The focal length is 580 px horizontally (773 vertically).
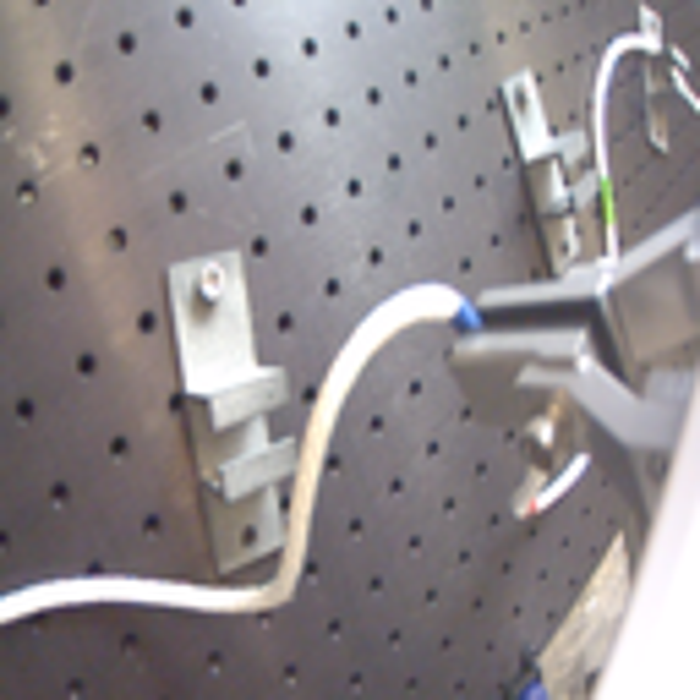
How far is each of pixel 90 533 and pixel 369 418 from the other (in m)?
0.118

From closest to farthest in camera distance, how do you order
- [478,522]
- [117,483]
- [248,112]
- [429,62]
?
[117,483] < [248,112] < [429,62] < [478,522]

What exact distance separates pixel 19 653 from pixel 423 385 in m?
0.186

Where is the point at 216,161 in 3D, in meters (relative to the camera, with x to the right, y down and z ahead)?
(-0.051, -0.054, 0.204)

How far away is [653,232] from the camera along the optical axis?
387 mm

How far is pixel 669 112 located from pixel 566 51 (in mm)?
155

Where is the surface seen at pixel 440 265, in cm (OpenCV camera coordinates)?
(4.0, -3.1, 26.5)

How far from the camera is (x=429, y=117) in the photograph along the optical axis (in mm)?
261

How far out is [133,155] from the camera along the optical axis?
186 mm

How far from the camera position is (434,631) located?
10.48 inches

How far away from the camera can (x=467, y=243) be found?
27.5 centimetres

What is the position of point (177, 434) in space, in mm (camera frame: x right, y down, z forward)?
(-63, 21, 197)

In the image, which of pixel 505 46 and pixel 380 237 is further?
pixel 505 46

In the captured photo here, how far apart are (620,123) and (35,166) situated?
360 millimetres

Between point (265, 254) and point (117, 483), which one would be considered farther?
point (265, 254)

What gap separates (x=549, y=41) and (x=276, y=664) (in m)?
0.297

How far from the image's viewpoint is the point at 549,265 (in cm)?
31.0

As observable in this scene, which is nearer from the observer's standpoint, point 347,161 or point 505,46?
point 347,161

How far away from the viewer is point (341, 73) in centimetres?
23.4

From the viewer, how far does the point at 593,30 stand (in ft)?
1.134

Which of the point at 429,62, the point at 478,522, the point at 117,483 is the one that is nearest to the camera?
the point at 117,483

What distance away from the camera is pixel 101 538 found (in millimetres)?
181

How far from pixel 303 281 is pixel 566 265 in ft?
0.554
